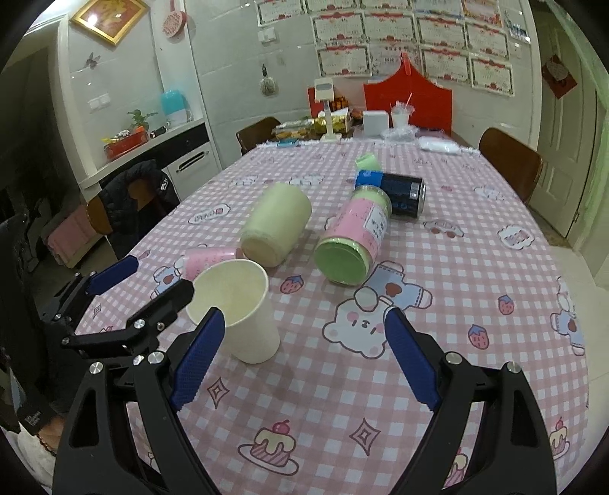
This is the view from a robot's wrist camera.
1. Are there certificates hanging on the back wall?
Yes, several certificates are hanging on the back wall.
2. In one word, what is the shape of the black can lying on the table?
Cylindrical
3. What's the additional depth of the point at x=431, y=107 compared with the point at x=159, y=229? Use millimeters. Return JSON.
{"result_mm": 330}
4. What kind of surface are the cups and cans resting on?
A table with a checkered tablecloth
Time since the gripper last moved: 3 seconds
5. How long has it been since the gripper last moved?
3 seconds
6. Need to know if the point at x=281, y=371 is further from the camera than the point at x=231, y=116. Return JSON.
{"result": false}
